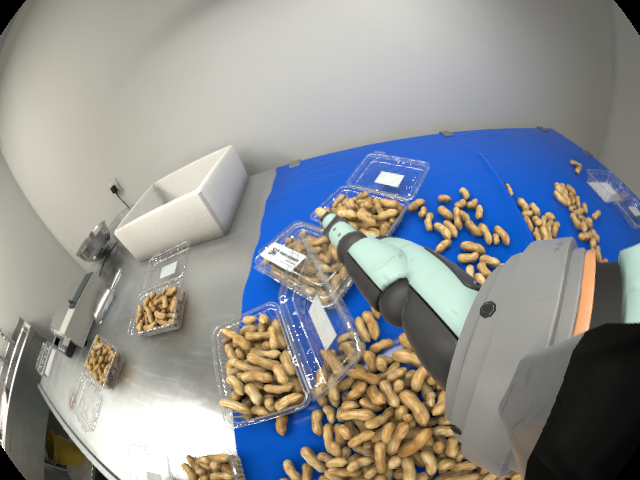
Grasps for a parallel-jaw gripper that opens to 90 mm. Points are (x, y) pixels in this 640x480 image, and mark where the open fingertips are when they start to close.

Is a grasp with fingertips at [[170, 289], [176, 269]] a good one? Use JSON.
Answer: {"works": false, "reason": "finger_hits_object"}

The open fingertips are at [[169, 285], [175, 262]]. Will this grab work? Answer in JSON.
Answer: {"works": true}

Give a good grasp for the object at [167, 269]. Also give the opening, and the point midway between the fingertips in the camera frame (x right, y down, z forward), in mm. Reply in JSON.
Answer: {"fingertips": [[175, 283], [180, 260]], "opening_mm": 85, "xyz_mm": [-376, 83, 521]}

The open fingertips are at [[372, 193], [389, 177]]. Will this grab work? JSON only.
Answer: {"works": true}

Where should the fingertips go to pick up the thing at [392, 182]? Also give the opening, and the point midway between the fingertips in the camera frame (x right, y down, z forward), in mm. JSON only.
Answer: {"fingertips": [[377, 184], [404, 190]], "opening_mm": 72, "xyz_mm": [168, -126, 517]}

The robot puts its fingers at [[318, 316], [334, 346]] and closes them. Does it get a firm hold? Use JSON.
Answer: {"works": false, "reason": "too_narrow"}

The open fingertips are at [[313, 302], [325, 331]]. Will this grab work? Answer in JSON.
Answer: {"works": false, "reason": "finger_hits_object"}

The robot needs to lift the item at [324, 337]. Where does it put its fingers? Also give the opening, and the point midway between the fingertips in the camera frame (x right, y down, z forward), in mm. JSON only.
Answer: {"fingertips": [[309, 334], [340, 319]], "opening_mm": 42, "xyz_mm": [6, 107, 266]}

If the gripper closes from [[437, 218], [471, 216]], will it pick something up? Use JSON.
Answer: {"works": true}

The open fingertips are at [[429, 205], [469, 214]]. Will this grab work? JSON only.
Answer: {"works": false, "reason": "slips"}

